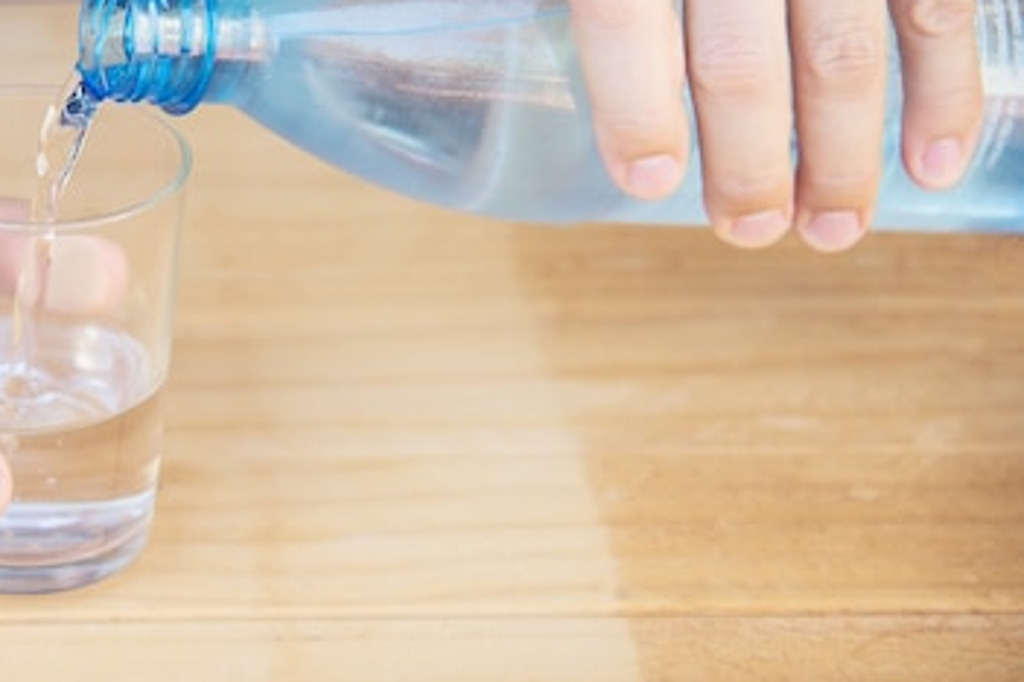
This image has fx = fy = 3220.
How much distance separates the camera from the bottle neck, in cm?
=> Depth: 63.6 centimetres.
